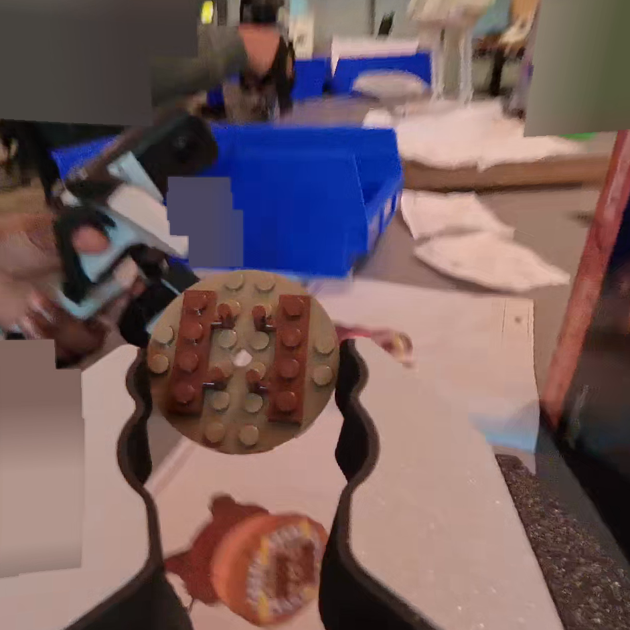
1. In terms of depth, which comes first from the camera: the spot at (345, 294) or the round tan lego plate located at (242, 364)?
The round tan lego plate located at (242, 364).
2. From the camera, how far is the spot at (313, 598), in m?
0.200 meters.
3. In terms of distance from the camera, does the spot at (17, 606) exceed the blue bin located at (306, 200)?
No.
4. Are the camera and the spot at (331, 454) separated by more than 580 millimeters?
No.
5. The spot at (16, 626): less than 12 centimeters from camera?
Yes.
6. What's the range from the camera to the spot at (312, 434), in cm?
29.2 centimeters.
